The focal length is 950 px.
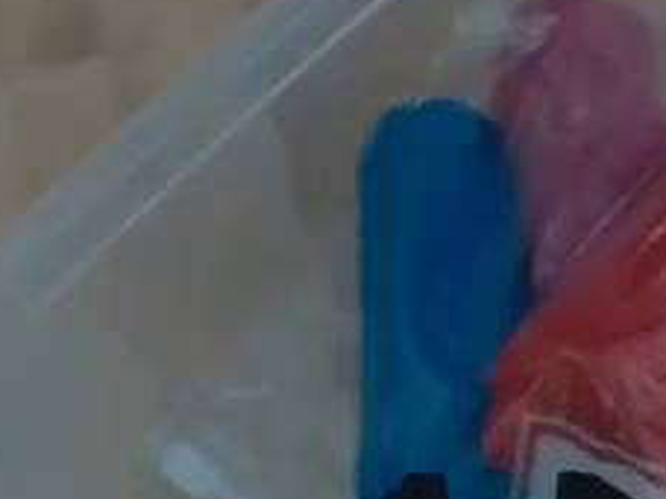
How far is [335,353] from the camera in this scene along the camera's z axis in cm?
24.8

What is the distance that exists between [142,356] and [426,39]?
4.82 inches

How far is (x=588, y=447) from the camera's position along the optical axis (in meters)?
0.164

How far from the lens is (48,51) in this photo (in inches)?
11.51

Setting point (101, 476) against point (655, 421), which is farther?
point (101, 476)

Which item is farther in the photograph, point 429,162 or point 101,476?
point 101,476

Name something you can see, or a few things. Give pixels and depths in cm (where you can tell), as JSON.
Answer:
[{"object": "bandage", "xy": [432, 318], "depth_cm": 18.6}, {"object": "pink roll", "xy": [588, 110]}]

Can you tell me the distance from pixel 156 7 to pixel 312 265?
0.096 metres

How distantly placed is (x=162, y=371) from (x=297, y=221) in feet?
0.178

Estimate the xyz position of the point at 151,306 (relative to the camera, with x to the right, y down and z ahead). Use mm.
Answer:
(-48, 16, 258)

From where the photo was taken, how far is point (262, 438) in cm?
23.9

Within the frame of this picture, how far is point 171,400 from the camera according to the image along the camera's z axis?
9.69 inches

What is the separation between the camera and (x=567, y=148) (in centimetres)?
19.9

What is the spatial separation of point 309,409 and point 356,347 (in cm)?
2.0

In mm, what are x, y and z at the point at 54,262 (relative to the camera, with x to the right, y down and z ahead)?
(-75, 4, 265)

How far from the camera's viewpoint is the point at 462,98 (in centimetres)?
27.5

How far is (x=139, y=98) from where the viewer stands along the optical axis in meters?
0.284

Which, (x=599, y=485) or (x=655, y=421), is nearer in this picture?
(x=599, y=485)
